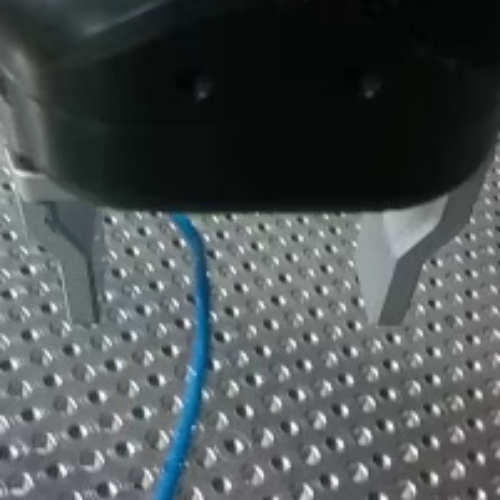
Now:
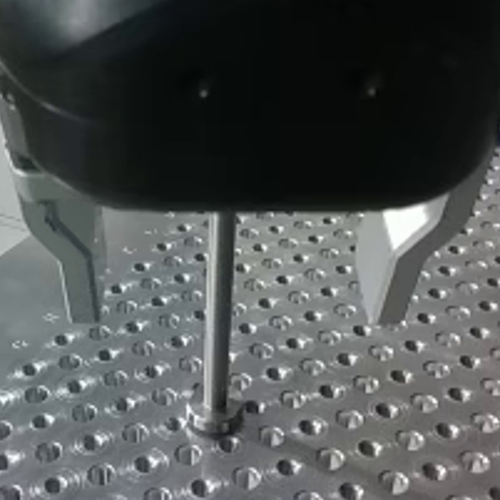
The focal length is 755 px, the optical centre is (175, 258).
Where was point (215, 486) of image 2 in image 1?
out of view
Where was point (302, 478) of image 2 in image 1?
out of view
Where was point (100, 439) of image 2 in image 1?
out of view
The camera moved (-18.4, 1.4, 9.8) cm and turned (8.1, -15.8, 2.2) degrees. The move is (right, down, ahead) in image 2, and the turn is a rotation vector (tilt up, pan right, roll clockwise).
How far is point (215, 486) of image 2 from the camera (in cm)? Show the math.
Same point in image 1: out of view, so can't triangulate
Estimated depth: about 23.2 cm
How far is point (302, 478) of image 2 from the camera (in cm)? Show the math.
Same point in image 1: out of view, so can't triangulate
Estimated depth: about 23.5 cm
